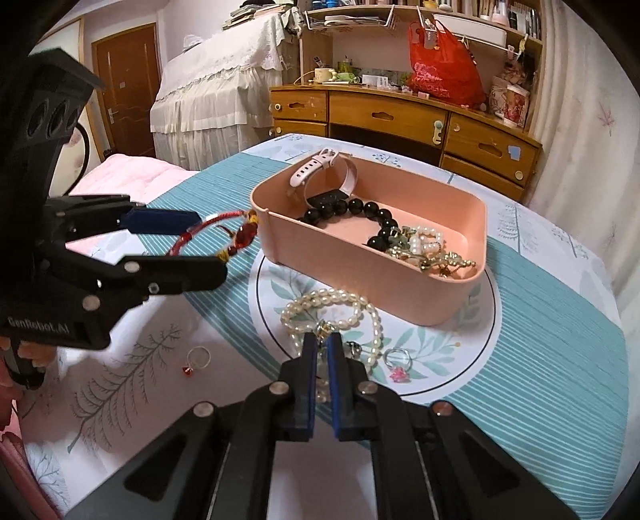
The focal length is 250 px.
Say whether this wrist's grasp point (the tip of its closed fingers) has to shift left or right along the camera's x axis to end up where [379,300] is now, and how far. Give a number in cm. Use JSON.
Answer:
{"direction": "right", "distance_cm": 3.7}

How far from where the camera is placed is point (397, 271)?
0.131 meters

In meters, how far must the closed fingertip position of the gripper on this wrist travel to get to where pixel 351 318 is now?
0.033

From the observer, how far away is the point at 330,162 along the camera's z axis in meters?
0.204

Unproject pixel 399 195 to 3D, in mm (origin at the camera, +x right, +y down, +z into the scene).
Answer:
(79, -82, 231)

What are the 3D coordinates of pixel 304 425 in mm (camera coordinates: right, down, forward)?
(-5, 48, 68)

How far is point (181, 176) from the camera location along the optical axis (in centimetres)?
64.4

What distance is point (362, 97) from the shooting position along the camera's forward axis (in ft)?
2.468

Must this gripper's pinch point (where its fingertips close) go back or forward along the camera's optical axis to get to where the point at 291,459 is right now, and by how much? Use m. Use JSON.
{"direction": "back", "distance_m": 0.029}

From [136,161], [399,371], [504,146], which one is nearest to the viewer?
[399,371]

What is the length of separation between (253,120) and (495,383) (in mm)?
1379

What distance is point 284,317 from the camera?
0.515ft

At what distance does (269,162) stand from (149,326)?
291 millimetres

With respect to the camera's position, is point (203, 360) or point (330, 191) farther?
point (330, 191)

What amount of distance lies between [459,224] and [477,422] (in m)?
0.178

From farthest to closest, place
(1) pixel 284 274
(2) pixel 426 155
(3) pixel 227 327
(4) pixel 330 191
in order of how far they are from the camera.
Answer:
(2) pixel 426 155 → (4) pixel 330 191 → (1) pixel 284 274 → (3) pixel 227 327

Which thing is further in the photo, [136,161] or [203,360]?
[136,161]

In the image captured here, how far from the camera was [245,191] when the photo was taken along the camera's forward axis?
0.923 feet

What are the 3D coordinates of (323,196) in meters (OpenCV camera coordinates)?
(0.002, -0.081, 0.242)

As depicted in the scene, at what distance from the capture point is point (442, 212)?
214mm

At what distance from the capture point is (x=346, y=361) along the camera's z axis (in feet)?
0.317

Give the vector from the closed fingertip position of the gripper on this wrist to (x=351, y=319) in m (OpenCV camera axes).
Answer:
(0.018, -0.008, 0.026)

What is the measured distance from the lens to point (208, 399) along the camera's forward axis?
12.0cm

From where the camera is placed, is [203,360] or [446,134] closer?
[203,360]

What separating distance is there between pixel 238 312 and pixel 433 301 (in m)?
0.127

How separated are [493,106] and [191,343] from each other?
133.4 centimetres

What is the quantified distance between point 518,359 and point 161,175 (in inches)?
39.15
